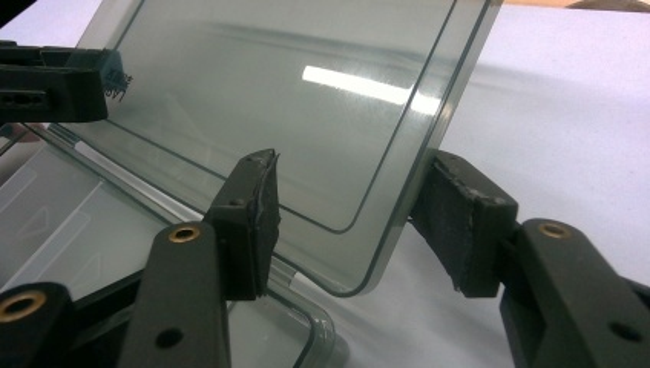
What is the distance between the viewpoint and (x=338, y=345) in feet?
0.36

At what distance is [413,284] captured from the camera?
0.367 ft

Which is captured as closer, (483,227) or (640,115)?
(483,227)

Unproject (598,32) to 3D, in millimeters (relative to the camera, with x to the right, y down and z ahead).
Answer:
(118, -65, 143)

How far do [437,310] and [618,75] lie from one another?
0.382 ft

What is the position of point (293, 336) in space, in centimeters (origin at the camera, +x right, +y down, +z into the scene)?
(-1.0, 5.2, 11.3)

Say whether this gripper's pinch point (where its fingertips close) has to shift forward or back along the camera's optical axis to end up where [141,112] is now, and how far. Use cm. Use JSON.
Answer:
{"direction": "forward", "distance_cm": 5.8}

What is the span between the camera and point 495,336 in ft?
0.32

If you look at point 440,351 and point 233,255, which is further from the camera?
point 440,351

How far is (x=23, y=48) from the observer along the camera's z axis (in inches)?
7.23

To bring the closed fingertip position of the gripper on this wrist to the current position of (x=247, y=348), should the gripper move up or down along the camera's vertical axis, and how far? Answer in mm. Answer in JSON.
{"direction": "down", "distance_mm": 51}

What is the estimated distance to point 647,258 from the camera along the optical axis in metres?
0.10

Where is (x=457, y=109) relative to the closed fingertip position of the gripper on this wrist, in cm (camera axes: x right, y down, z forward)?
(4.8, -3.8, 3.0)

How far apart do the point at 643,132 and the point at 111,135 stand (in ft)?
0.75

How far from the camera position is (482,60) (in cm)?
15.3

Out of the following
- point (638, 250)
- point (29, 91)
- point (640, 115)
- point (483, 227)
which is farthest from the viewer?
point (29, 91)

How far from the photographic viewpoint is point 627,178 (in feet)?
0.36

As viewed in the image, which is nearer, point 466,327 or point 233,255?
point 233,255

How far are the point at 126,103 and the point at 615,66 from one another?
0.22 metres

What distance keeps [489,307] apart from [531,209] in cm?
3.7

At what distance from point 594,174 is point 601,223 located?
0.060ft

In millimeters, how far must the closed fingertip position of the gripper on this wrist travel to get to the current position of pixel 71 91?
127

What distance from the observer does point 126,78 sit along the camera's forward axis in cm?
17.2

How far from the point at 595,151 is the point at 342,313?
0.10 m

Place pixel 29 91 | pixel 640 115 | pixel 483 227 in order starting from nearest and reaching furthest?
1. pixel 483 227
2. pixel 640 115
3. pixel 29 91

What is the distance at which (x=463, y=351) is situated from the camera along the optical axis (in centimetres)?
9.8

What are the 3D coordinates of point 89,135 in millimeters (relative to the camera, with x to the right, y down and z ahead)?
(-125, -26, 176)
